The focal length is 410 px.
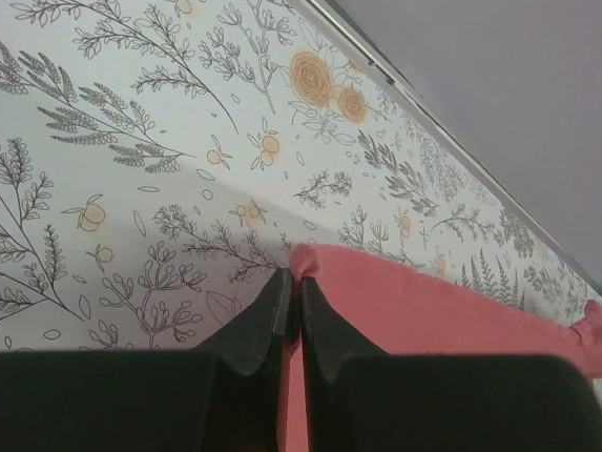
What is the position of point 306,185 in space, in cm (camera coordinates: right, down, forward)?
(0.4, -2.7, 27.9)

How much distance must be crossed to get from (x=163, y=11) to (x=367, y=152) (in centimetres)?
17.0

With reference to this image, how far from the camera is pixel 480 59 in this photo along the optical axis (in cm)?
35.2

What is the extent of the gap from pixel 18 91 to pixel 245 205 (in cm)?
12.4

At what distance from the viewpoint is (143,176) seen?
8.39 inches

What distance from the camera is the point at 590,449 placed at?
0.029 meters

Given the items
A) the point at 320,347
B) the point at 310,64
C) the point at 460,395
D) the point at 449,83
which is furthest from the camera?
the point at 449,83

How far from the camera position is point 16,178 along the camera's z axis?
0.587 ft

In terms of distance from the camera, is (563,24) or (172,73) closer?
(172,73)

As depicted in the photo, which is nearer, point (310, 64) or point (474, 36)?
point (310, 64)

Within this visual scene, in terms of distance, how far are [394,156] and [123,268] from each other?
0.229 metres

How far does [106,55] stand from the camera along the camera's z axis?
20.9 centimetres

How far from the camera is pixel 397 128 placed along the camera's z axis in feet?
1.141

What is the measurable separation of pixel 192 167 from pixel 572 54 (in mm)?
307

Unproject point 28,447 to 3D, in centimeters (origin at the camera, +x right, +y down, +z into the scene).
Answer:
(-2.0, 1.6, 2.9)

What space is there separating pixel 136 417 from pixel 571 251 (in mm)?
676

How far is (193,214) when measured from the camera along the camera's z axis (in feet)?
0.747

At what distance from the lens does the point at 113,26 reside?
213mm

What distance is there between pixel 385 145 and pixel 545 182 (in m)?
0.249

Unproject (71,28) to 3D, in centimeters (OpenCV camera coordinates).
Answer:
(-11.2, -9.7, 20.0)

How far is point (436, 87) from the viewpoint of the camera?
15.48 inches

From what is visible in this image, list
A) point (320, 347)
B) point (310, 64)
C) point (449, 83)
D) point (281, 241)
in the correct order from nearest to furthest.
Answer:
point (320, 347) → point (281, 241) → point (310, 64) → point (449, 83)

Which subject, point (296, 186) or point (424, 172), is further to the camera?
point (424, 172)
